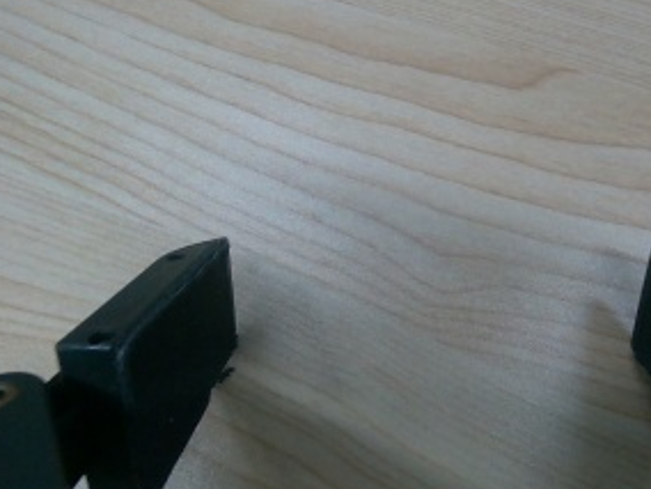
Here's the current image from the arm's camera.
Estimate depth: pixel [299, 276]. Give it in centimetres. approx. 11.1 cm
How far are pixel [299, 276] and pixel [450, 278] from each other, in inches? approx. 1.3 in
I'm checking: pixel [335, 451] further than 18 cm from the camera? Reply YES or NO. NO
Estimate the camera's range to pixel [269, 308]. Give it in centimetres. approx. 10.8 cm
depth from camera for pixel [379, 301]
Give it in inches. approx. 4.2 in
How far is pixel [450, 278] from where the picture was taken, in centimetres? approx. 10.7 cm
